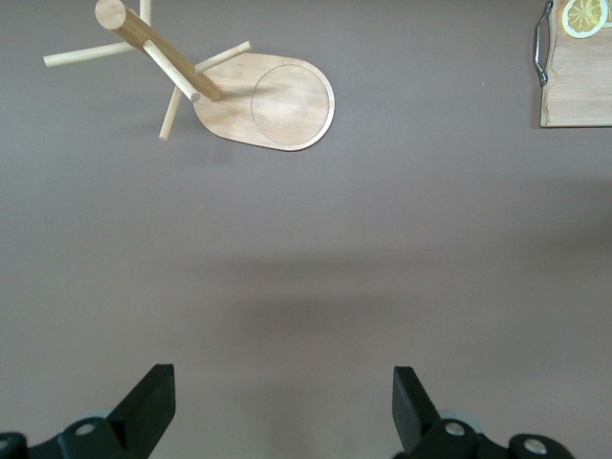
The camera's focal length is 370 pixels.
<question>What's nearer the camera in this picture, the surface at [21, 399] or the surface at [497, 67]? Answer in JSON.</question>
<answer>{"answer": "surface at [497, 67]"}</answer>
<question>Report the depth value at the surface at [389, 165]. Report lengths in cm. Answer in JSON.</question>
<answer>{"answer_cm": 58.0}</answer>
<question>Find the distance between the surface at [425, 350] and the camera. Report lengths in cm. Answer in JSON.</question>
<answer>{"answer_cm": 62.5}</answer>
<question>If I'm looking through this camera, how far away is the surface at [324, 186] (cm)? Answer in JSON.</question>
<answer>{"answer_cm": 58.9}</answer>
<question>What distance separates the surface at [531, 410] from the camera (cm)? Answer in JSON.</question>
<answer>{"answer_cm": 63.6}</answer>
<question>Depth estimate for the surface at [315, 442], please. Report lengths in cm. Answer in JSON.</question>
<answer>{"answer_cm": 65.8}</answer>
